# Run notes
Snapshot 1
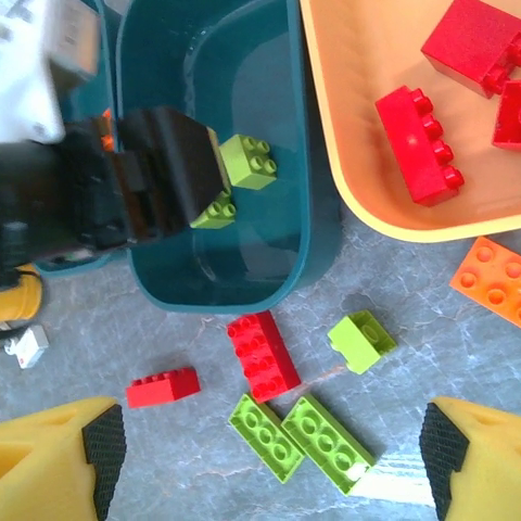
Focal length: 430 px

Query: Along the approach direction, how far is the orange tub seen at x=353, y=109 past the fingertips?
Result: Roughly 19.1 cm.
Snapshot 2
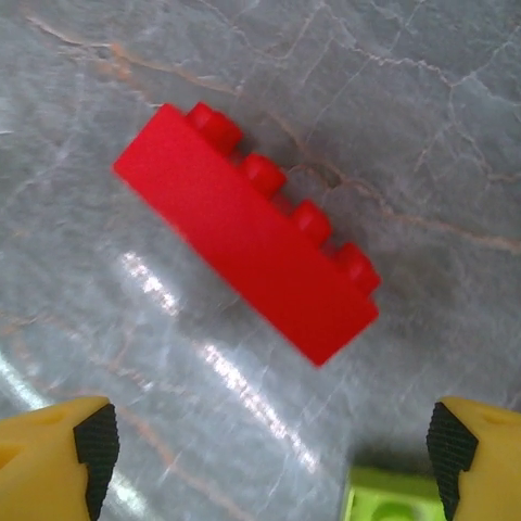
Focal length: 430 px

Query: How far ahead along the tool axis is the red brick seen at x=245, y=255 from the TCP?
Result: 1.3 cm forward.
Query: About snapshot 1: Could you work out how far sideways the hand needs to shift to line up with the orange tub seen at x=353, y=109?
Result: For the orange tub seen at x=353, y=109: 4.8 cm to the right.
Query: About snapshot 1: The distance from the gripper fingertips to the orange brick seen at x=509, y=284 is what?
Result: Around 17.6 cm to the orange brick seen at x=509, y=284.
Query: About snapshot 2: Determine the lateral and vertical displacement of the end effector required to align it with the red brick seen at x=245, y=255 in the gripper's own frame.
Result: Move 0.6 cm to the left and 3.3 cm up.
